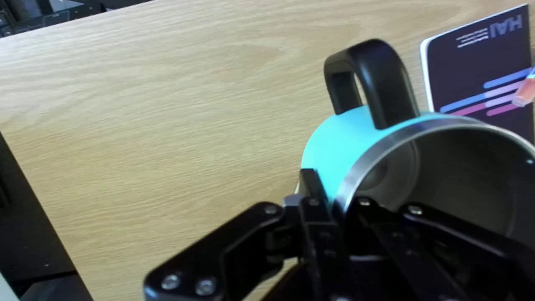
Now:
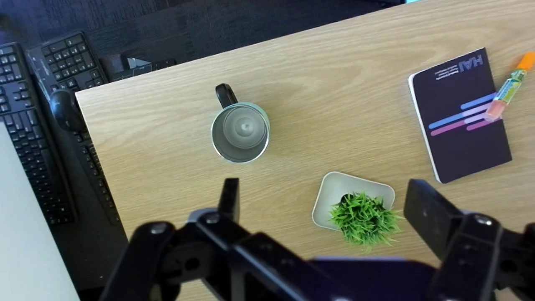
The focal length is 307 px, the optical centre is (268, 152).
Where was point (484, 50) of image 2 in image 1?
[526, 8]
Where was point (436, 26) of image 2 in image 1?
out of view
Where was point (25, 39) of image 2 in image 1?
out of view
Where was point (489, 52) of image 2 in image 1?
[530, 12]
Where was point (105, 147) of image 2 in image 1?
[13, 127]
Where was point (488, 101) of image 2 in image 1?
[520, 79]
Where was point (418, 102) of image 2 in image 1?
[430, 77]
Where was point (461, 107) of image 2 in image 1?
[485, 85]
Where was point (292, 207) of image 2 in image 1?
hidden
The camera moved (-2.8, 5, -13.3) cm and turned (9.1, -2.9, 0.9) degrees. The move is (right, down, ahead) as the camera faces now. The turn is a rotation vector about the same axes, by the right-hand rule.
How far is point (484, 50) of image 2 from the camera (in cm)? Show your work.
Match in image 1: (526, 8)
Lens distortion: small
With the camera's turn undone = (526, 8) rotated by (-9.1, 2.9, -0.9) degrees = (535, 55)
Parallax in x = 535 - 484 = 51 px
Pixels from centre = 535 - 268 = 267 px
Depth = (focal length · move right - pixels from centre · move ahead) / parallax = (307 · (-2.8) - 267 · (-13.3)) / 51 = (-859.6 - (-3551.1)) / 51 = 2691.5 / 51 = 52.8 cm
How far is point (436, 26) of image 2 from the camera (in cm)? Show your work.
Match in image 1: out of view, so can't triangulate
Estimated depth ≈ 52.6 cm
